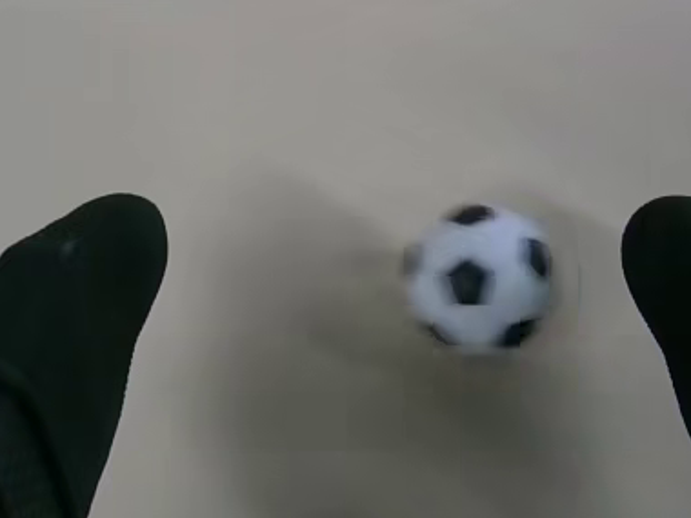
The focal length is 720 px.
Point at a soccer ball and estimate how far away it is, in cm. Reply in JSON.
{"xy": [477, 275], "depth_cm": 10.8}
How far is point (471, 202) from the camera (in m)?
0.131
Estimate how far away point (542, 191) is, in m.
0.131
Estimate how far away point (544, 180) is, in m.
0.133
